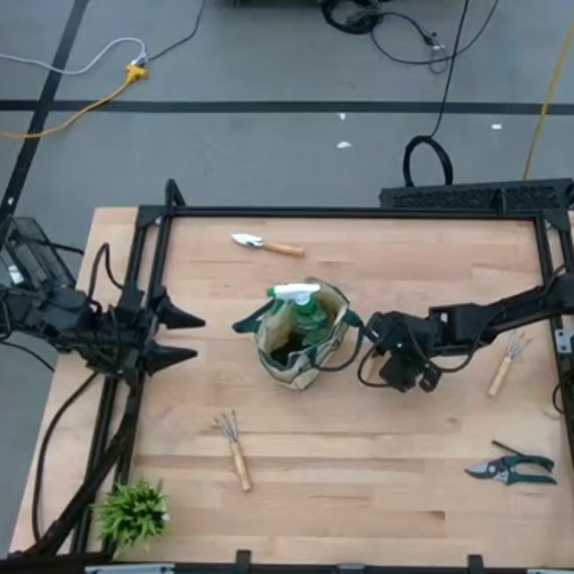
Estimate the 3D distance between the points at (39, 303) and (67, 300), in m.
0.039
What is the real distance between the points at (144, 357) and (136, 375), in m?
0.031
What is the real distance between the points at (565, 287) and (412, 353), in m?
0.306
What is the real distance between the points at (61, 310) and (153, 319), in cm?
14.9
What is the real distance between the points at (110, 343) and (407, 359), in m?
0.496
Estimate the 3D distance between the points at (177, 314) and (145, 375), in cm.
11.0
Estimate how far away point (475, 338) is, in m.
0.797
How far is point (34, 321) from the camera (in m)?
0.780
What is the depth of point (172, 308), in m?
0.842
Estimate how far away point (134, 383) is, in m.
0.756
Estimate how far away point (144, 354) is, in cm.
76.7
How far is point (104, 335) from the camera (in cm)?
78.8
